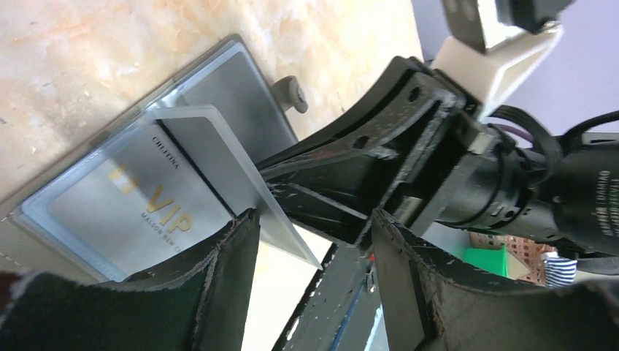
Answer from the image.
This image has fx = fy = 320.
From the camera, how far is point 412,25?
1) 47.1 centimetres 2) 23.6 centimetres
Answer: 1) 47.1 centimetres
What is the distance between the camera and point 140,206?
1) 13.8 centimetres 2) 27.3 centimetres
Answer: 1) 13.8 centimetres
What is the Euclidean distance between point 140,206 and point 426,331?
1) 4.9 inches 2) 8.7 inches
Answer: 1) 4.9 inches
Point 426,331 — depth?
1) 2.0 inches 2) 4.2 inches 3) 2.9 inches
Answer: 3) 2.9 inches
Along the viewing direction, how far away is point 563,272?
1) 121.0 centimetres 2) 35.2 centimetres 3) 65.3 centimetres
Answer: 3) 65.3 centimetres
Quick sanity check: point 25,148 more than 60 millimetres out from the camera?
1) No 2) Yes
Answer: 2) Yes
